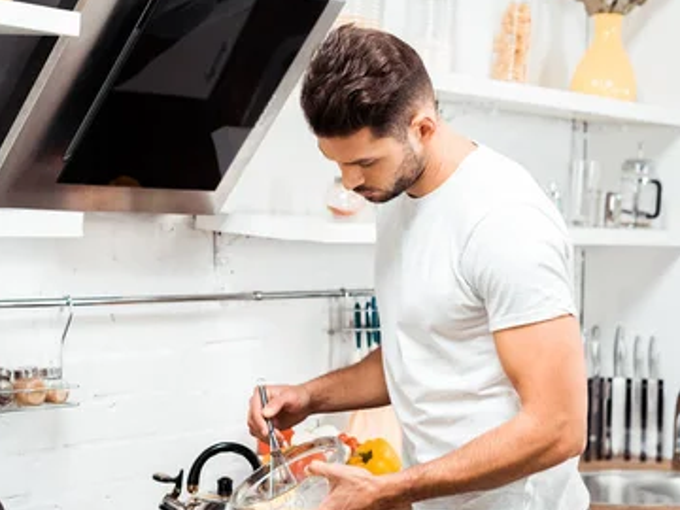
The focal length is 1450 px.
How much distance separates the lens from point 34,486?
8.62 ft

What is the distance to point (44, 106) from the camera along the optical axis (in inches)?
93.6

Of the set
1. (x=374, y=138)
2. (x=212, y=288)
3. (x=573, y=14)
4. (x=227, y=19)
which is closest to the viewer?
(x=374, y=138)

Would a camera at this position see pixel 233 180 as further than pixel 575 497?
Yes

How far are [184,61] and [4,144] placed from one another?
340 mm

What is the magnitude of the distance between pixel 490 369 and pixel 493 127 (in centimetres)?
167

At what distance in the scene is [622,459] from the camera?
12.4ft

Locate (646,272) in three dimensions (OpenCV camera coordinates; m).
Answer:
(0.84, 0.05, 3.99)

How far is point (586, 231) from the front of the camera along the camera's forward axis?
3580mm

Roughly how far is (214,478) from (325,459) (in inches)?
27.2

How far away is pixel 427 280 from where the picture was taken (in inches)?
86.4

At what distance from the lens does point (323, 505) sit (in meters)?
2.18

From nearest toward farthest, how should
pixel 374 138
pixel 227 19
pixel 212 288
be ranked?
1. pixel 374 138
2. pixel 227 19
3. pixel 212 288

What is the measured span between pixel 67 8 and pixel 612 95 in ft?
6.15

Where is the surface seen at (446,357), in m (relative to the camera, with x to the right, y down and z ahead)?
(0.16, 0.16, 2.21)

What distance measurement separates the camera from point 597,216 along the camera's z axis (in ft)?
12.7

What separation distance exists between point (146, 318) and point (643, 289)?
1683 millimetres

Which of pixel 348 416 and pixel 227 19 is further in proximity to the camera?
pixel 348 416

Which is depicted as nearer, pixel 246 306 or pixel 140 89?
pixel 140 89

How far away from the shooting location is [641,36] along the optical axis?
159 inches

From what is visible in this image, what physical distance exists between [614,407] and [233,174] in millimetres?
1501

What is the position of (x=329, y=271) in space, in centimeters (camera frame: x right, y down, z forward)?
(-2, 4, 331)

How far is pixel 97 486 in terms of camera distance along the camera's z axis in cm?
275
